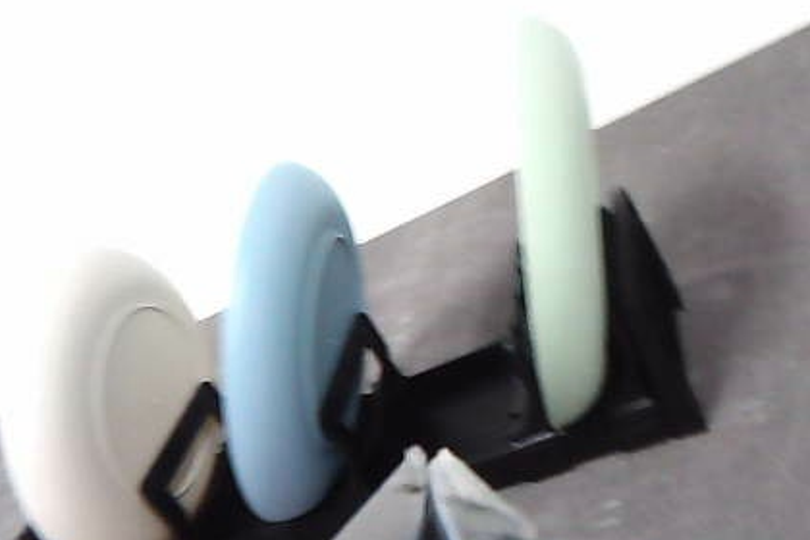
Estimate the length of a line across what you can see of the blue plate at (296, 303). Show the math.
Actual size ≈ 18.3 cm
Opposite edges: (267, 520), (311, 171)
Size in the image = √((311 − 267)² + (520 − 171)²) = 352 px
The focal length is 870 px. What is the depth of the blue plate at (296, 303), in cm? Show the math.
Distance from the camera = focal length × actual size ÷ size in the image = 870 × 18.3 ÷ 352 = 45.2 cm
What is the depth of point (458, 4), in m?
0.753
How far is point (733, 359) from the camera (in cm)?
43.8
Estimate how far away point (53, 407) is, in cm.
45.0
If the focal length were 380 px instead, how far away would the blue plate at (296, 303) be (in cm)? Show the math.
Distance from the camera = focal length × actual size ÷ size in the image = 380 × 18.3 ÷ 352 = 19.8 cm
